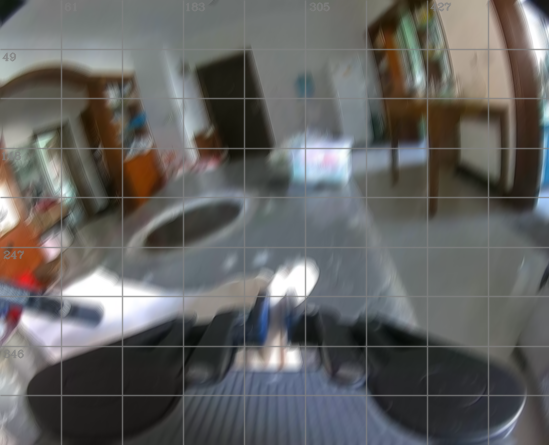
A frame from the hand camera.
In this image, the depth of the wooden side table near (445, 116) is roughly 3.9 ft.
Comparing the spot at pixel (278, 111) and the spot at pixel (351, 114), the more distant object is the spot at pixel (278, 111).
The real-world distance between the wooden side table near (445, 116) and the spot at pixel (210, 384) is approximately 5.7 ft.
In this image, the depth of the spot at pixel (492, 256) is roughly 3.4 ft.
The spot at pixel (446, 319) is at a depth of 2.7 ft.
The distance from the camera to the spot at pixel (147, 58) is 9.3 ft.
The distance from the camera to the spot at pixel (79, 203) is 12.4 ft.
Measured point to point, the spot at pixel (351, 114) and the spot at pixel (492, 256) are 10.3 ft apart.
